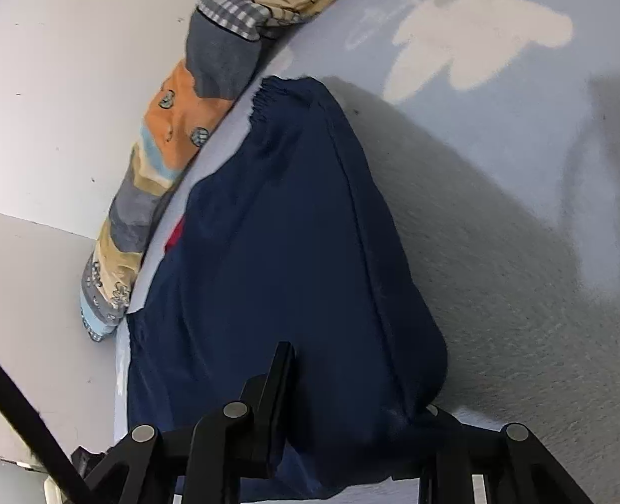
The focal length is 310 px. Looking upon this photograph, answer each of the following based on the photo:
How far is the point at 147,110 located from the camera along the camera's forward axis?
1.831ft

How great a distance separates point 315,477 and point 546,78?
0.558 feet

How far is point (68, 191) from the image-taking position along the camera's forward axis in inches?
40.31

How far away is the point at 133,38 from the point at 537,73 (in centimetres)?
111.0

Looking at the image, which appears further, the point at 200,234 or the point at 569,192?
the point at 200,234

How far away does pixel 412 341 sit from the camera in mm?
86

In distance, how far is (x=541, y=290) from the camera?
0.239ft

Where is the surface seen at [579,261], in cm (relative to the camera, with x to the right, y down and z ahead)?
(7.9, 0.1, 6.4)

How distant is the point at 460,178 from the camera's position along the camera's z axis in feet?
0.352

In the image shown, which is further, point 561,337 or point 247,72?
point 247,72

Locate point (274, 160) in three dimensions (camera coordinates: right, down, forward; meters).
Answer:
(-0.026, -0.067, 0.218)

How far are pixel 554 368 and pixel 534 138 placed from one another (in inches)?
3.11

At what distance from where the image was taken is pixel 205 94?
44.3 centimetres

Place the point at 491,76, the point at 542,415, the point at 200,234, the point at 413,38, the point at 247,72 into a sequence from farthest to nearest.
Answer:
the point at 247,72 > the point at 200,234 > the point at 413,38 > the point at 491,76 > the point at 542,415

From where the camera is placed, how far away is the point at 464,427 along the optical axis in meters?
0.063

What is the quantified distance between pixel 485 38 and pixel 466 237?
110 millimetres

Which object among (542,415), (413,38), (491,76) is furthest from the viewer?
(413,38)

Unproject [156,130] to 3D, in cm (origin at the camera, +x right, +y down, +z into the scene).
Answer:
(-30.3, -24.2, 52.1)

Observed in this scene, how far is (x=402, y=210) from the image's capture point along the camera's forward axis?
0.419 feet

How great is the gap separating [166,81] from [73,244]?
3.649ft

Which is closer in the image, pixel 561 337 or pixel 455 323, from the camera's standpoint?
pixel 561 337

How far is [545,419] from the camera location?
5.9cm
